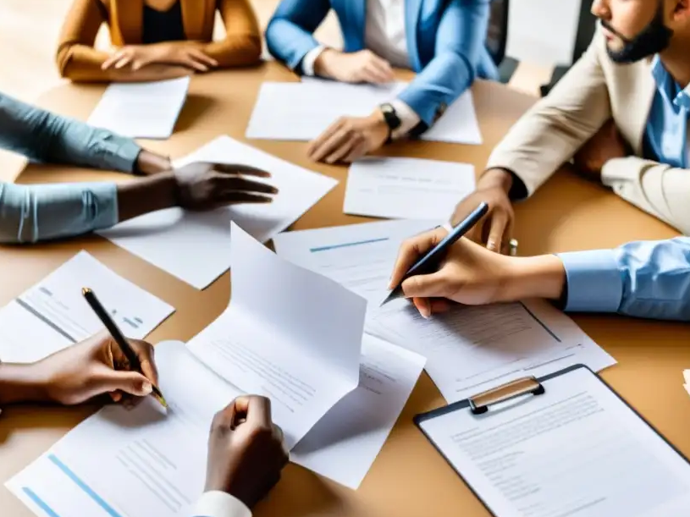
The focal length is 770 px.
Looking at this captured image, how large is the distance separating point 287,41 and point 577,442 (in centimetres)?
127

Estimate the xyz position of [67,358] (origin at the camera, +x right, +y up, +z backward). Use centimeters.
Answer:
(-37, -13, -102)

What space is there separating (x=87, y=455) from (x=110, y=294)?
31 cm

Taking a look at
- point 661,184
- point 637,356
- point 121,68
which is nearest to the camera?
point 637,356

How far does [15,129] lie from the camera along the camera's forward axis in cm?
155

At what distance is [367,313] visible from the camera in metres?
1.16

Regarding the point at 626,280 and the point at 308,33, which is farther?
the point at 308,33

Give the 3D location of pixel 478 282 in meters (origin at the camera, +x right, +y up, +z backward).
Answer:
(0.20, -0.03, -1.15)

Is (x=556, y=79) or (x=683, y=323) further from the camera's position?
(x=556, y=79)

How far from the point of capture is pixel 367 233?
132cm

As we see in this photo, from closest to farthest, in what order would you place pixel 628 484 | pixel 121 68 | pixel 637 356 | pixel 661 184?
pixel 628 484, pixel 637 356, pixel 661 184, pixel 121 68

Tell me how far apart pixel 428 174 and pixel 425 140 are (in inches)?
5.7

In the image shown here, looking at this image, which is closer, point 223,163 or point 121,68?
point 223,163

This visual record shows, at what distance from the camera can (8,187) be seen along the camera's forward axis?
1313 millimetres

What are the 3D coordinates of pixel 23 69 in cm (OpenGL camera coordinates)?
(-138, 81, -323)

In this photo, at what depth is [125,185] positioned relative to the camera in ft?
4.42

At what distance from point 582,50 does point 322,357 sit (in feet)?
6.46

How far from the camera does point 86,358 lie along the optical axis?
3.32 ft

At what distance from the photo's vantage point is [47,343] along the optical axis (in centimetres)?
110

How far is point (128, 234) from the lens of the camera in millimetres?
1331

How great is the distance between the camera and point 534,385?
1025mm

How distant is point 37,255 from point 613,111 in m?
1.15

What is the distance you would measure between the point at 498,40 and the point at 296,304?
1.53 meters
